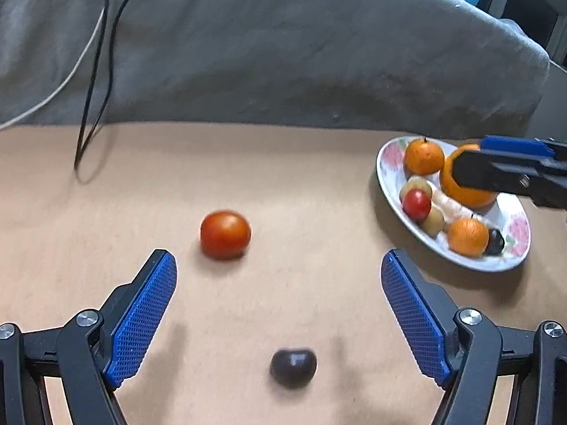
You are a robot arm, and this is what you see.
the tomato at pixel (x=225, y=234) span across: 3 centimetres.
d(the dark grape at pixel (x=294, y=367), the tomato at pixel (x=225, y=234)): 9 centimetres.
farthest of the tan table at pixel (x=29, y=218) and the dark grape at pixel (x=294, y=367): The tan table.
